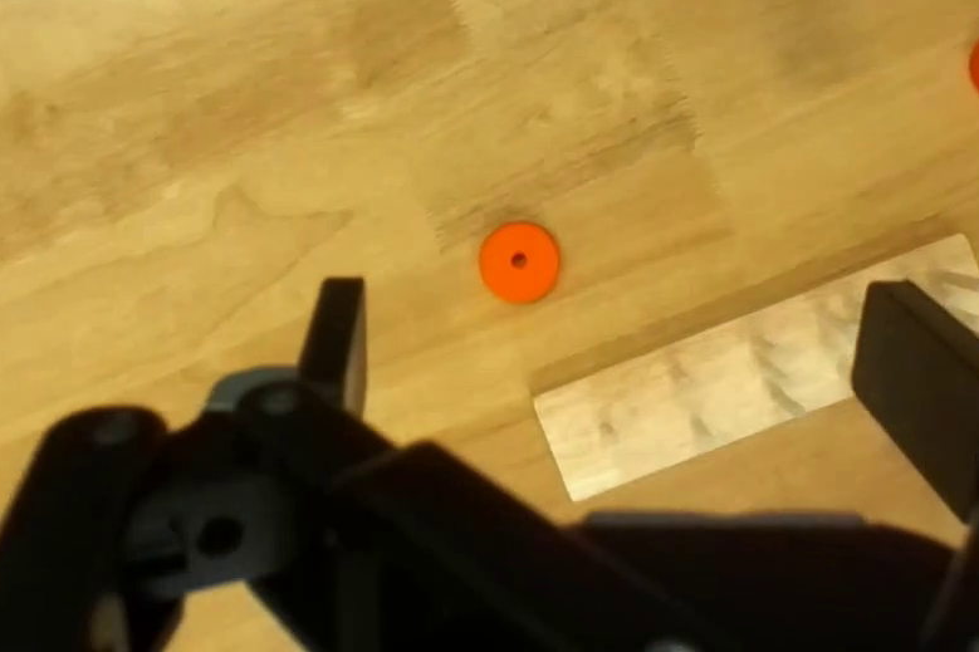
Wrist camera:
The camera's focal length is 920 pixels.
width of the orange disc located at <519, 260> (centimeters) = 4
